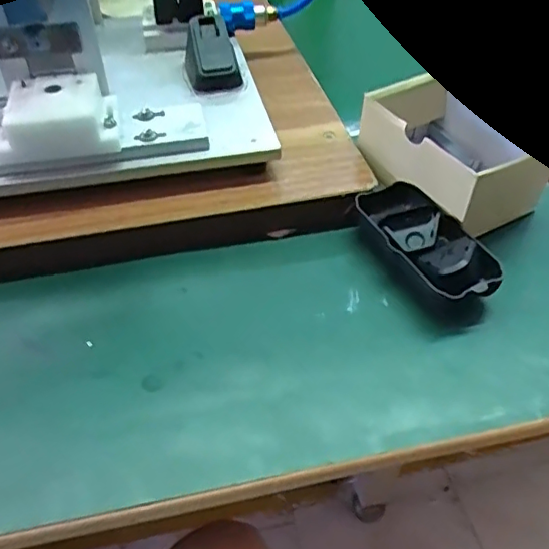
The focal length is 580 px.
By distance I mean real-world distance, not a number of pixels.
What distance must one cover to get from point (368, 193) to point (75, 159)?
0.207m

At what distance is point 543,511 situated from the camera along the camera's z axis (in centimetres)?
100.5

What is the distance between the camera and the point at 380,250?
413 mm

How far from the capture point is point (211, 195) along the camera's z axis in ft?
1.361

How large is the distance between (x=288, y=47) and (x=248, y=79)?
120 millimetres

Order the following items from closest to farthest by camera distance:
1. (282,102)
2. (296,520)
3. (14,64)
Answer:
(14,64) < (282,102) < (296,520)

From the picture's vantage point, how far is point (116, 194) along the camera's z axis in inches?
16.09

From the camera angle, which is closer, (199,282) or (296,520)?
(199,282)

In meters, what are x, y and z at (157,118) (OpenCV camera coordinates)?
(-0.087, -0.117, 0.436)

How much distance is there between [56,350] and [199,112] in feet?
0.657

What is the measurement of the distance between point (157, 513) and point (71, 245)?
0.191 metres

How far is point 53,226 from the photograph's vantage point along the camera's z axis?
40.0 centimetres

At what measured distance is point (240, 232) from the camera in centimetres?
42.1

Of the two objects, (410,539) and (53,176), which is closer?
(53,176)

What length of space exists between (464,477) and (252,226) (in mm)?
831

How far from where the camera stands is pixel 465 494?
1050mm

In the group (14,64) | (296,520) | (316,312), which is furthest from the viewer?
(296,520)

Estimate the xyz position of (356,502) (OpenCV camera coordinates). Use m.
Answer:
(0.143, 0.398, 1.025)

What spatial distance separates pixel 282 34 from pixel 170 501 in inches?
18.44

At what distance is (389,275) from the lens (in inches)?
15.83

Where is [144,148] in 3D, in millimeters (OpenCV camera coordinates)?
(-90, -88, 406)

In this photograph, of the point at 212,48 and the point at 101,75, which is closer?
the point at 101,75

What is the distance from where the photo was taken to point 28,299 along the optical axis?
15.28 inches
